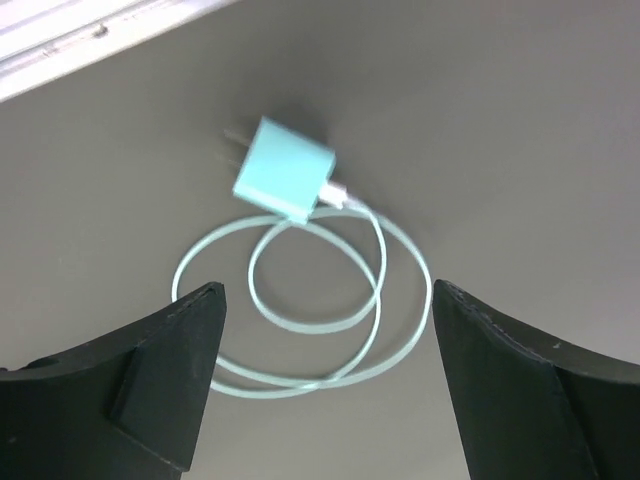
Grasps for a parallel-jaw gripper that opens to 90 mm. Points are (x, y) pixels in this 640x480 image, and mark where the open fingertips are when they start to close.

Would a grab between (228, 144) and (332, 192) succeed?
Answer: Yes

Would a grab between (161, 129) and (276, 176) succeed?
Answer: No

